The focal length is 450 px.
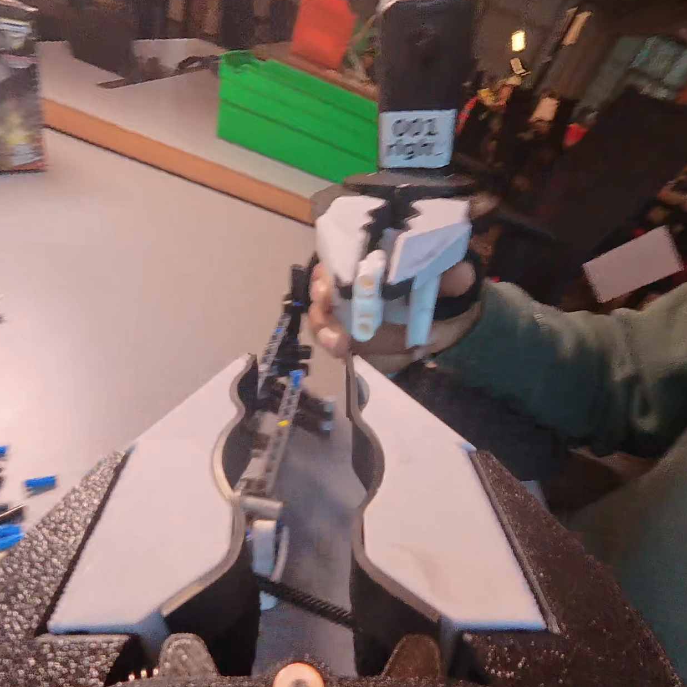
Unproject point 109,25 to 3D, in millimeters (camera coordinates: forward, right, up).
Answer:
(886, -437, 569)

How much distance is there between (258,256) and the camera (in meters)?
0.537

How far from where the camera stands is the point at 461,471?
0.090 meters

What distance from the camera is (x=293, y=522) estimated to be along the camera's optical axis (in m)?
0.259

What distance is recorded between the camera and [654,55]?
18.908 ft

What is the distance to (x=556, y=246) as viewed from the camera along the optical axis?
3.422 feet

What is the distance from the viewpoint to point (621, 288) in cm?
297.8

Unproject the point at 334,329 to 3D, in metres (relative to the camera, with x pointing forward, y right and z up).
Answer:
(0.212, -0.006, 0.004)

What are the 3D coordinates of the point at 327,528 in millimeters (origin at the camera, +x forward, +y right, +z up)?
(265, -11, -117)

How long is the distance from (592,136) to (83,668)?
1.639 meters

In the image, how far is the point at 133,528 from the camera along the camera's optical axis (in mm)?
71

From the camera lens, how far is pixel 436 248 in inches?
7.05

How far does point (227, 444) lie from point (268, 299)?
38.0 cm

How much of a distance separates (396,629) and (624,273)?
3387 mm

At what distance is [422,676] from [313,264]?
208 millimetres

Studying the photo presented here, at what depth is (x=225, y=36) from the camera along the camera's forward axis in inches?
120.05
